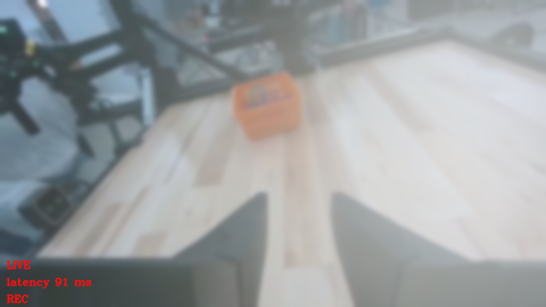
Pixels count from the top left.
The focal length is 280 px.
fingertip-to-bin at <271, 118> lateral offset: left: 0.017 m
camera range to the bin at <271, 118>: 0.436 m
